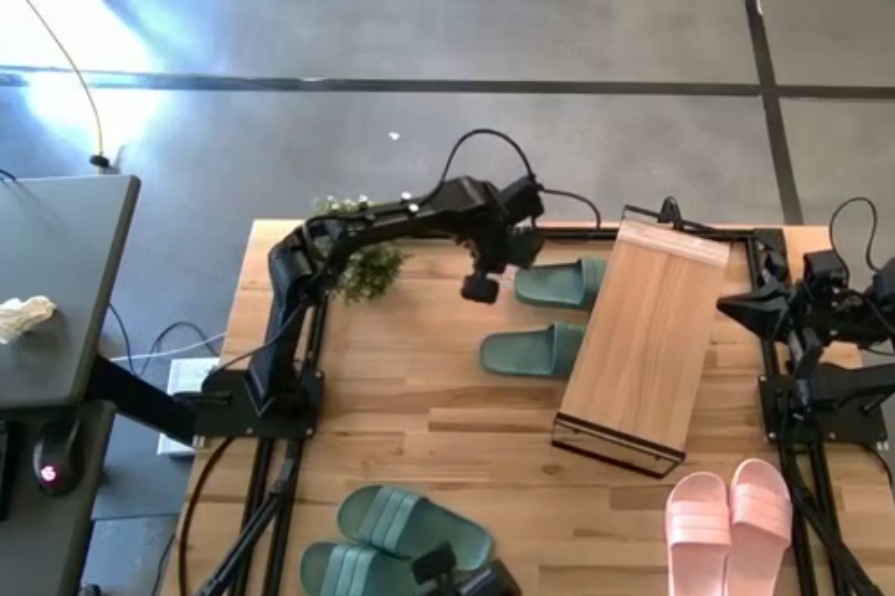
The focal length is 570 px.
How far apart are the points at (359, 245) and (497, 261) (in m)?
0.275
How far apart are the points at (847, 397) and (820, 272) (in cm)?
35.2
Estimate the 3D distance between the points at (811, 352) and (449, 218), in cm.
49.7
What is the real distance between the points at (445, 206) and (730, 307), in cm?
40.6
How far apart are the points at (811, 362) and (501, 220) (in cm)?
46.6
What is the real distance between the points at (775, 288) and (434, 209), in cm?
45.9
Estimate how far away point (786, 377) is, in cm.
65.0
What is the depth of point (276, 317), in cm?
82.2
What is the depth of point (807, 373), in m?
0.636
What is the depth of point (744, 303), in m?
0.687
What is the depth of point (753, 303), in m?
0.685
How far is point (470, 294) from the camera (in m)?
0.979
